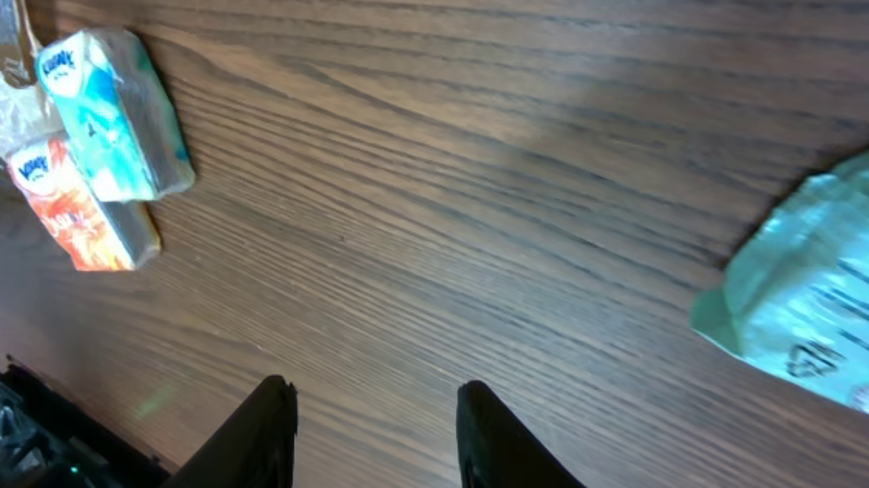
nearer the camera, the Kleenex tissue pack located at (96, 74) or the teal packet located at (791, 316): the teal packet
length of the Kleenex tissue pack located at (96, 74): 7.3 cm
the Kleenex tissue pack located at (96, 74) measured width: 4.9 cm
distance the Kleenex tissue pack located at (96, 74) to the teal packet located at (791, 316): 24.6 cm
